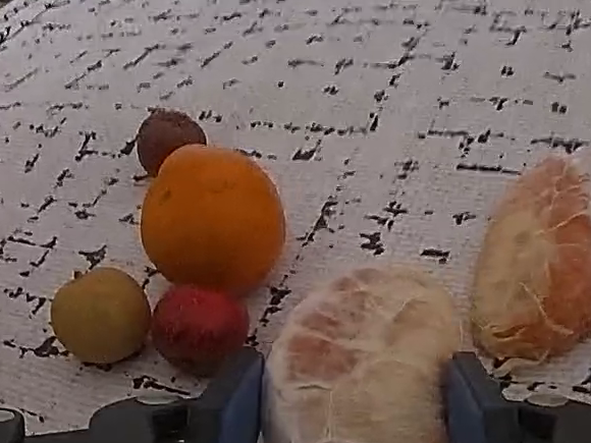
width across the red fruit located at (198, 327) (centimetres): 2.3
the red fruit located at (198, 327) → the yellow-green fruit located at (102, 313) length (centimetres): 2.7
